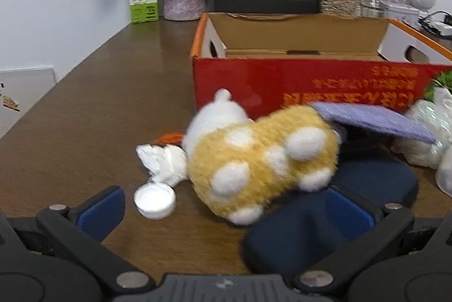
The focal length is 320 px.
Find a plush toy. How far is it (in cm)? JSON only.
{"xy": [243, 162], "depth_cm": 19.0}
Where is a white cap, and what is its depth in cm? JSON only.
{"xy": [154, 200], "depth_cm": 22.2}
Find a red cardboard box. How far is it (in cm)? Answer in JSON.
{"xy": [273, 63], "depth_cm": 29.5}
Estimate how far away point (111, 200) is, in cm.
12.3
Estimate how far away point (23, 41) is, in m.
0.929
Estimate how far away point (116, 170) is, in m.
0.269
